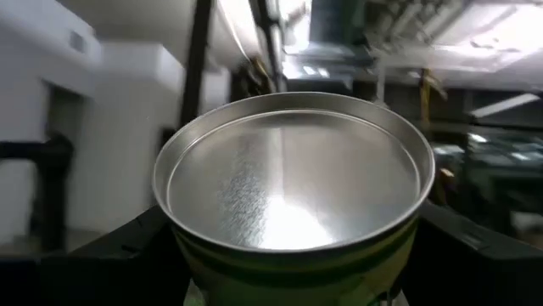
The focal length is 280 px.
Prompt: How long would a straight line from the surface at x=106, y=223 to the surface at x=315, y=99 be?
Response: 3.09 m

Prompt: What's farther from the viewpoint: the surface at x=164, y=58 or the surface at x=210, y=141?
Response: the surface at x=164, y=58

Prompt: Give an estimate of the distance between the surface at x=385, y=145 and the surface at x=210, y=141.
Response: 0.06 m

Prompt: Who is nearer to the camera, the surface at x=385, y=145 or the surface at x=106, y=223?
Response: the surface at x=385, y=145

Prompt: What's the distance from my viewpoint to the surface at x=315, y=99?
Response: 0.12 m

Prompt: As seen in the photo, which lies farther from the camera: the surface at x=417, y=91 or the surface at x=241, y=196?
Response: the surface at x=417, y=91

